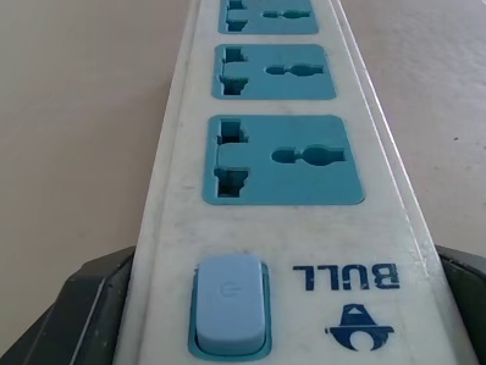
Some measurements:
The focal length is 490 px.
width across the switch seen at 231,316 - 1.1 centimetres.
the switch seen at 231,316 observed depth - 7.4 centimetres.
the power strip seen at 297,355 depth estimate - 7.2 centimetres.
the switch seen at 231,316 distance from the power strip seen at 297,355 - 1.1 centimetres.
